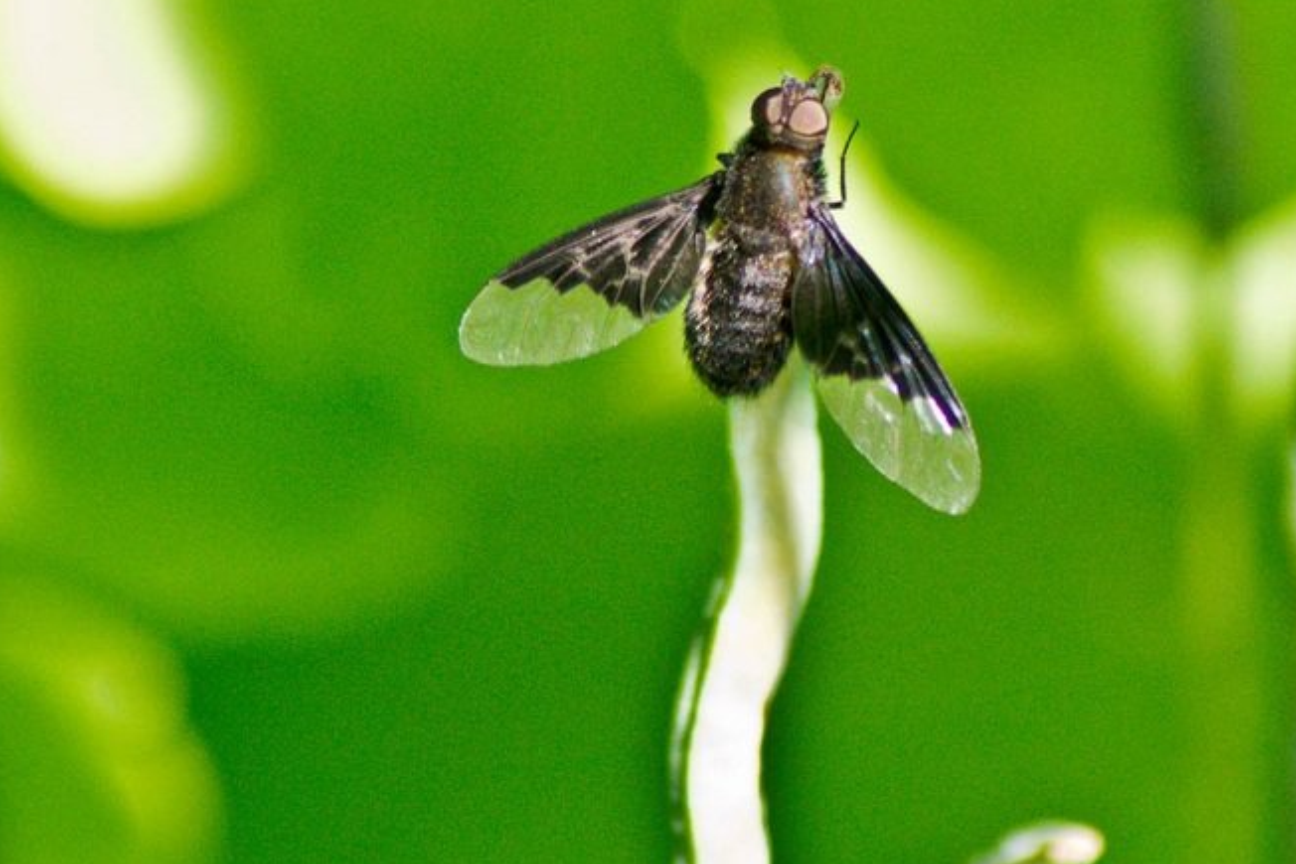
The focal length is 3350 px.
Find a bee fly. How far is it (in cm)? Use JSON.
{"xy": [746, 296], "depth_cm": 9.8}
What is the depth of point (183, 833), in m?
0.103
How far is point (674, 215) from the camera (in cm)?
10.2
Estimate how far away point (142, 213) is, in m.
0.100
